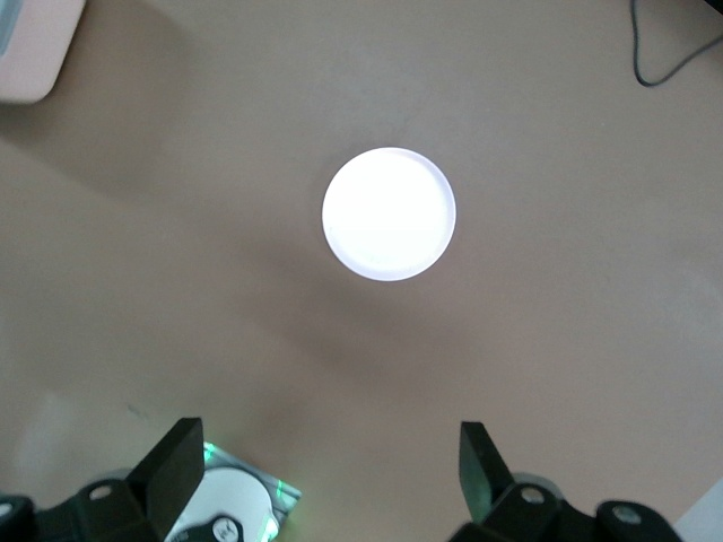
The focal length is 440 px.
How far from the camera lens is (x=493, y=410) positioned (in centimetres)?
70.0

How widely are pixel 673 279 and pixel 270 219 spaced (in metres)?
0.61

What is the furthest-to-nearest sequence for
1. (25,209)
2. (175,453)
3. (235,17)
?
(25,209) > (235,17) > (175,453)

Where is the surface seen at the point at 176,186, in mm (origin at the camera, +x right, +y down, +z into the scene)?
(-267, -123, 620)

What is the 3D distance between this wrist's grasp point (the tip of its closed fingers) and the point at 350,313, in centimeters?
49.9

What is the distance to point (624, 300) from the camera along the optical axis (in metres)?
0.66

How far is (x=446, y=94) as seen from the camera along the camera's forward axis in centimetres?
59.1

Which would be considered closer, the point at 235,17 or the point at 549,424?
the point at 235,17

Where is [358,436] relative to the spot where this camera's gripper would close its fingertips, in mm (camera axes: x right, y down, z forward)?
(2, 207, 547)

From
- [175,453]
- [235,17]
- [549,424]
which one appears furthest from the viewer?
[549,424]

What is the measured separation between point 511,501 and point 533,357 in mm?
624

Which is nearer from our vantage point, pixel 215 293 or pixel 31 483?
pixel 215 293

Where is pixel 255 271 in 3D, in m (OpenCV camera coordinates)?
(-0.161, -0.002, 0.648)

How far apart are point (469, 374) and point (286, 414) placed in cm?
29.9

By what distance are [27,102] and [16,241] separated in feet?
0.69

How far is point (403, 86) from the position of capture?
589 millimetres

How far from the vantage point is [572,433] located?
709mm

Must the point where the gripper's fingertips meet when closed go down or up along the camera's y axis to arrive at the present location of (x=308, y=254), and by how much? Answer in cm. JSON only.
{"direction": "up", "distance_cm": 8.6}

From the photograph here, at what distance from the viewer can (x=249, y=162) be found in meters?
0.61

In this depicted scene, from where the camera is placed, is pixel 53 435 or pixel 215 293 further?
pixel 53 435

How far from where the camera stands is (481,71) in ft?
1.92

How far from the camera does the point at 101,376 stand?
0.69 meters

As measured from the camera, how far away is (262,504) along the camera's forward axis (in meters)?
0.72

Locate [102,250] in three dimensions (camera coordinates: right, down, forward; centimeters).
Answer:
(-38.7, -3.4, 64.1)

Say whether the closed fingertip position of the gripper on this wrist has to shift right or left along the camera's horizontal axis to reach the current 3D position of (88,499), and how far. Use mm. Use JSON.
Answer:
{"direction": "left", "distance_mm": 54}

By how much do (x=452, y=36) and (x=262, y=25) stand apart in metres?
0.25

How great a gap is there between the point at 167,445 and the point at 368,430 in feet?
2.03
